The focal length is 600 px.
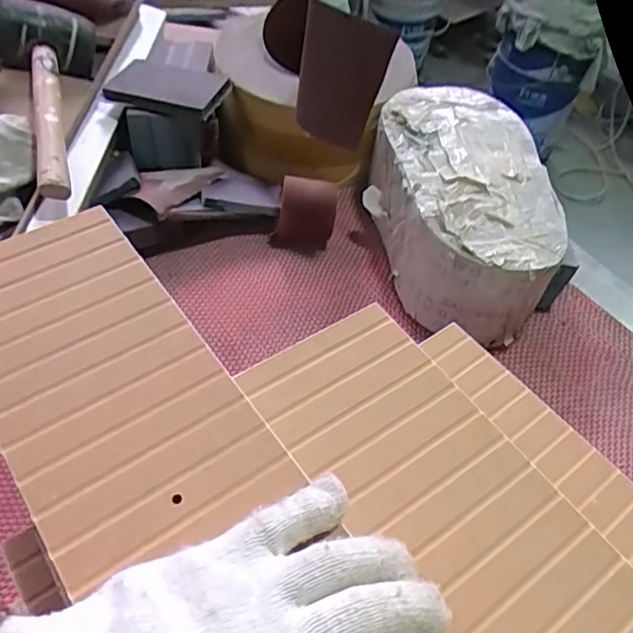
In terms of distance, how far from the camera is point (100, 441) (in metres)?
0.30

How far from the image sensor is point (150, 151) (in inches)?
27.52

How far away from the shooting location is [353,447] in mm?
328

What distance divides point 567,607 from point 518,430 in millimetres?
155

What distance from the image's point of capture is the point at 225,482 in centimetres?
29.1

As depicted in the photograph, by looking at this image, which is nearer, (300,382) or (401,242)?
(300,382)

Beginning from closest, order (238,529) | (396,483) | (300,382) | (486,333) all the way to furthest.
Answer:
(238,529), (396,483), (300,382), (486,333)

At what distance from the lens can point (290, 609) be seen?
232 mm

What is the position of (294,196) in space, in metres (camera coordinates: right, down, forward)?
(-0.023, -0.124, 0.627)

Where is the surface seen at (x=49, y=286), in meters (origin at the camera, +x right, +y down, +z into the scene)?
(-0.156, -0.018, 0.352)

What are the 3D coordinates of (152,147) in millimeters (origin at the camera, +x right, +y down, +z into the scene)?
(-186, -193, 685)

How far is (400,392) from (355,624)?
0.475ft

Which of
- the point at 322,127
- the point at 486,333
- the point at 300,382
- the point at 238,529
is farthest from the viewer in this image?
the point at 322,127

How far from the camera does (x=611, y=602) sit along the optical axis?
286 millimetres

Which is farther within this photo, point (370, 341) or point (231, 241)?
point (231, 241)

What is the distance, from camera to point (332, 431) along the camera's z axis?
331mm

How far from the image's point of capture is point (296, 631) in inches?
8.87

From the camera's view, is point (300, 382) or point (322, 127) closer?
point (300, 382)

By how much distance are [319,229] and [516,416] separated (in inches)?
12.83

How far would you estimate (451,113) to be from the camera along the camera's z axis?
0.66 metres

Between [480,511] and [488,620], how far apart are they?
0.168 feet

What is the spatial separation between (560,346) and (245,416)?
427mm

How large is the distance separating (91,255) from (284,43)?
1.744 ft
